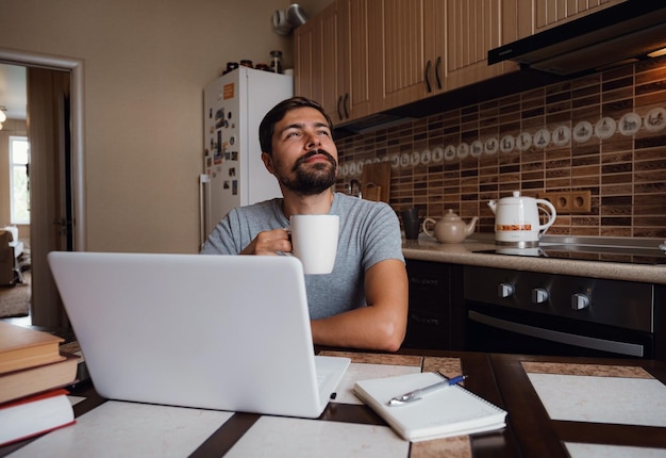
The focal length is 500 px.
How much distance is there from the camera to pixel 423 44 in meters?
2.38

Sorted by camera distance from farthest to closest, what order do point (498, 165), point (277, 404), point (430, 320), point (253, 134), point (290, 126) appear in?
point (253, 134), point (498, 165), point (430, 320), point (290, 126), point (277, 404)

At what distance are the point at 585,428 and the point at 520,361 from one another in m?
0.26

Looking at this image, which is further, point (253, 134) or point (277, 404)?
point (253, 134)

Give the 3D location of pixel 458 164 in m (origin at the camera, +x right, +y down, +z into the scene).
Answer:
(0.66, -0.34, 2.61)

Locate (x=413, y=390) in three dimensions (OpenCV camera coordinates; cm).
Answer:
(10, 20, 62)

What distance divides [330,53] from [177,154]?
1.35 metres

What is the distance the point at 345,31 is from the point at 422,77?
2.75 ft

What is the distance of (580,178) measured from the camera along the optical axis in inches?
80.5

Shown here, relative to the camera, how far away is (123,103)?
343 centimetres

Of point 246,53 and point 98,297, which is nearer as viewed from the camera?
point 98,297

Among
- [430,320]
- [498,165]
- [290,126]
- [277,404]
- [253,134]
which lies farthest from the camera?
[253,134]

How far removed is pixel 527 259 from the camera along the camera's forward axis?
62.1 inches

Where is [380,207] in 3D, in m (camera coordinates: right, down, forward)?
(0.14, -0.06, 1.45)

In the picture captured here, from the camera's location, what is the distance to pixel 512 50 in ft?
5.77

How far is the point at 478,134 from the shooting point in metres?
2.50

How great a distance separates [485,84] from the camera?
2152 mm

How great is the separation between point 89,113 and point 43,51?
1.48 feet

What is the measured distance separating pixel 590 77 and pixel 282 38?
8.69 ft

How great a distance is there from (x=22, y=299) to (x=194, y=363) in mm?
5930

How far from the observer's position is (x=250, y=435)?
0.53 metres

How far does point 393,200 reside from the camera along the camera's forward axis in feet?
10.1

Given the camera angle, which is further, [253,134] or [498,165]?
[253,134]
